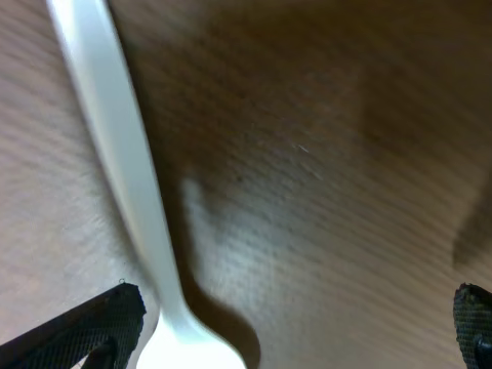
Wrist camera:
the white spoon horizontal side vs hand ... Left.
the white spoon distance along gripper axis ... 10 mm.
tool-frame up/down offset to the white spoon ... Down 31 mm.
